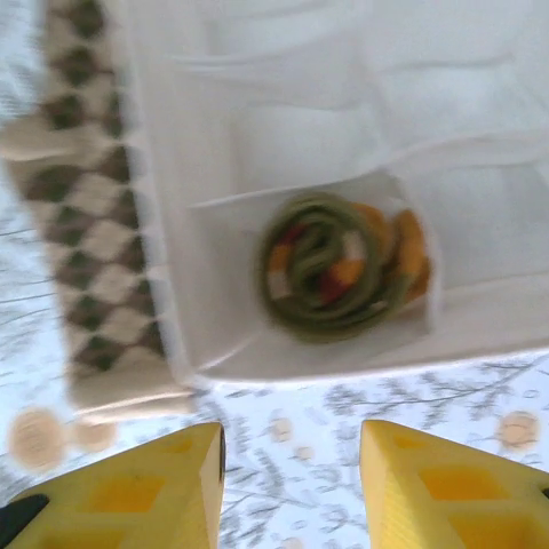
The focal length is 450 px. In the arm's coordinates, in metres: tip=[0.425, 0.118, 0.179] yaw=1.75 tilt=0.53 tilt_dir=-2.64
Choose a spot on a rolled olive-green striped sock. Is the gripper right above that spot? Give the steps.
Rolled olive-green striped sock: at (335, 265)
Spot straight below the gripper: (320, 393)
Error right in the picture ≈ 0.006 m
Error up in the picture ≈ 0.042 m
Picture right, in the arm's axes = (cos(yaw), sin(yaw)) = (cos(1.75), sin(1.75)) = (-0.178, 0.984)
Picture up, in the arm's axes = (-sin(yaw), cos(yaw)) = (-0.984, -0.178)
Move = error right × picture right + error up × picture up = 0.006 × (-0.178, 0.984) + 0.042 × (-0.984, -0.178) = (-0.042, -0.002) m
Target = tip + move = (0.425, 0.118) + (-0.042, -0.002) = (0.383, 0.116) m
Length of the move = √((-0.042)² + (-0.002)²) = 0.042 m
Lined up (within 0.02 m)? 0.042 ≥ 0.02, so no
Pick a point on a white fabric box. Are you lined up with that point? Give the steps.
White fabric box: at (261, 69)
Spot straight below the gripper: (320, 393)
Error right in the picture ≈ -0.041 m
Error up in the picture ≈ 0.166 m
Picture right, in the arm's axes = (cos(yaw), sin(yaw)) = (cos(1.75), sin(1.75)) = (-0.178, 0.984)
Picture up, in the arm's axes = (-sin(yaw), cos(yaw)) = (-0.984, -0.178)
Move = error right × picture right + error up × picture up = -0.041 × (-0.178, 0.984) + 0.166 × (-0.984, -0.178) = (-0.156, -0.070) m
Target = tip + move = (0.425, 0.118) + (-0.156, -0.070) = (0.269, 0.048) m
Length of the move = √((-0.156)² + (-0.070)²) = 0.171 m
Lined up (within 0.02 m)? 0.171 ≥ 0.02, so no
